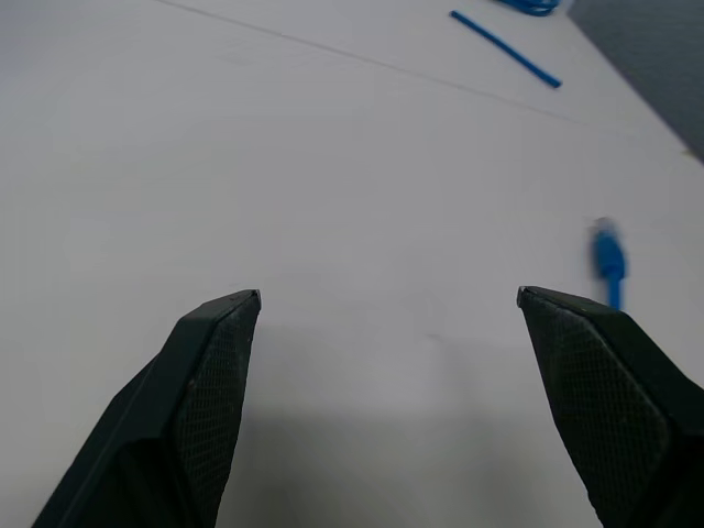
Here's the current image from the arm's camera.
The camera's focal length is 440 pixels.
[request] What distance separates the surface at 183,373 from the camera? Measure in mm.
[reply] 64 mm
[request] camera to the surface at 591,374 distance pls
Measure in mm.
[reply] 72 mm
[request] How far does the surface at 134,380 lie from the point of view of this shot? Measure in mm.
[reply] 66 mm
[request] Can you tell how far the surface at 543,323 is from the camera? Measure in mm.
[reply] 91 mm
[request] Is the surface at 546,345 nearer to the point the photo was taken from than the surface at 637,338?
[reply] no
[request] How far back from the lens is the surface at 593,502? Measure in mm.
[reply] 72 mm
